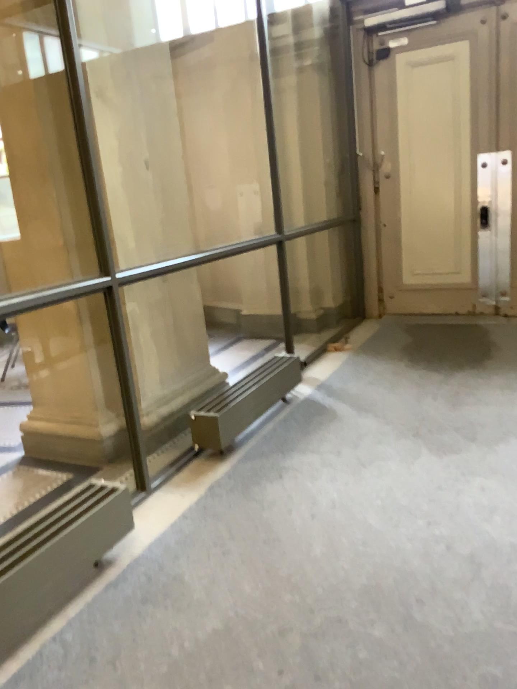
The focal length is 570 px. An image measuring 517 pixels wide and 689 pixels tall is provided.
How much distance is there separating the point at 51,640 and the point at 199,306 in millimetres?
2553

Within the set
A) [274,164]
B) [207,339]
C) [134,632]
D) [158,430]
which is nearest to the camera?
[134,632]

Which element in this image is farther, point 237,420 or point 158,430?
point 158,430

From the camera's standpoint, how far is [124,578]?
231 centimetres

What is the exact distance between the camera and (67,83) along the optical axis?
3082 mm

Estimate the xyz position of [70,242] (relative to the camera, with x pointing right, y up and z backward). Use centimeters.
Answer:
(-109, 57, -326)

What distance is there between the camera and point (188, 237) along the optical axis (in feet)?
13.1

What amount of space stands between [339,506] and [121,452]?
57.3 inches

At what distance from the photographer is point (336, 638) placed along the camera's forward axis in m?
1.89

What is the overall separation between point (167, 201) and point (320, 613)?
2.70 metres

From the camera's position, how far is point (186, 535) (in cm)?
256

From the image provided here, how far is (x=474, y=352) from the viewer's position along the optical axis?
4844 mm

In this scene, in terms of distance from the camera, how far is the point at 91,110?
3.09 metres

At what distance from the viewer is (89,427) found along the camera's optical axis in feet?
11.6

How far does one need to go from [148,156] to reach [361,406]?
2.15 m

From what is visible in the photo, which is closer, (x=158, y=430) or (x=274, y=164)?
(x=158, y=430)

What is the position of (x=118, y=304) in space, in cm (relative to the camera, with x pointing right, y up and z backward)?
(-68, 18, -274)

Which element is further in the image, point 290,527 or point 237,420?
point 237,420

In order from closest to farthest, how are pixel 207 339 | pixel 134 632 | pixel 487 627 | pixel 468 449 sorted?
pixel 487 627, pixel 134 632, pixel 468 449, pixel 207 339

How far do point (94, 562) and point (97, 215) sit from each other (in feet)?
5.39

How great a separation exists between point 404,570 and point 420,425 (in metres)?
1.42

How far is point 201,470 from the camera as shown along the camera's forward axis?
316 centimetres

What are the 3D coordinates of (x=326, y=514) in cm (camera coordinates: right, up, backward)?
(31, -79, -262)
